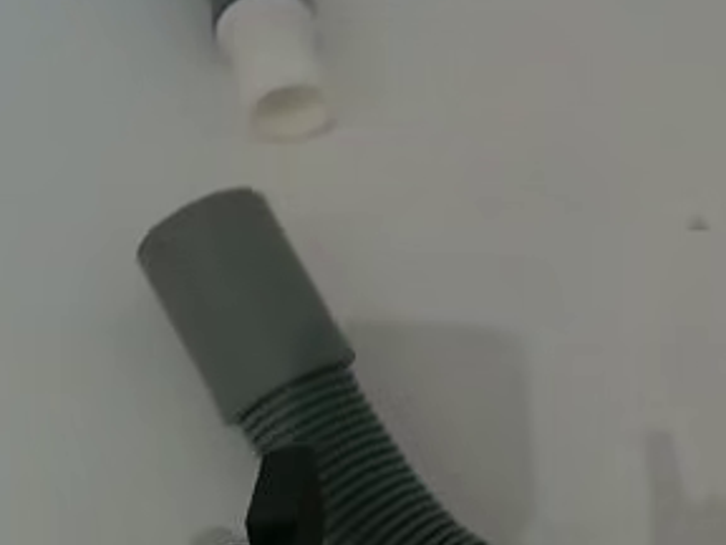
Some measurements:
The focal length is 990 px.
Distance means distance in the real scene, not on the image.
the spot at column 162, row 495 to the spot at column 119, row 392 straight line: 2.3 cm
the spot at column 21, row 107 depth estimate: 22.9 cm
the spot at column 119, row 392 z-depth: 19.7 cm
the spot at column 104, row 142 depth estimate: 22.8 cm
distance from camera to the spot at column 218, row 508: 18.9 cm
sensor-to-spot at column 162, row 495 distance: 18.8 cm
